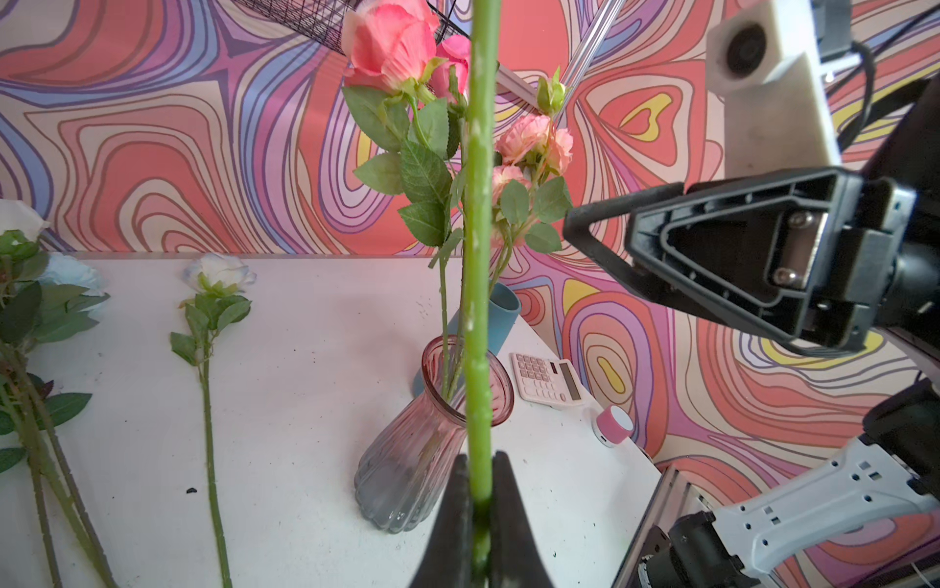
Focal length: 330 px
Which vertical edge of the frame is the closest one to the pink roll, right or left?
Answer:
Right.
If the column index for the single white rose near x=219, y=275 were accidentally copied from the pink roll, would it be too large or too small, with columns numbered left to right?
Answer:
Too large.
Stretching a string straight from the camera to each, which of the single white rose near x=219, y=275 or the calculator needs more string?
Answer:
The calculator.
Compared with panning right, does panning the camera left carry less or more chance of the single white rose near x=219, y=275 blocking the middle of the view?
Answer:
More.
If an editor dragged the two together until they overlapped, respecting occlusion by depth, which of the single white rose near x=219, y=275 or the calculator would stay fully visible?
Answer:
The single white rose.
